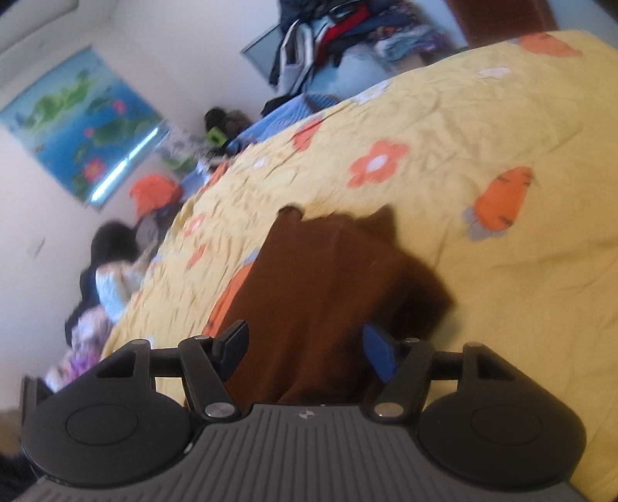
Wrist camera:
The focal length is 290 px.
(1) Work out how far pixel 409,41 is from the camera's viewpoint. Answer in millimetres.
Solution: I'd say 1381 millimetres.
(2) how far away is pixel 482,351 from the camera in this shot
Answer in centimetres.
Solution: The depth is 7.8 centimetres.
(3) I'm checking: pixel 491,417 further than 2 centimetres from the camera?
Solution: Yes.
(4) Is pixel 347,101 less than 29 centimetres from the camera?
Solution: No.
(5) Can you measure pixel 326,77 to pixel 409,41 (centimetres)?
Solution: Roughly 63.0 centimetres.
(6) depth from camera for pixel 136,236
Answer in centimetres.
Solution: The depth is 112.2 centimetres.
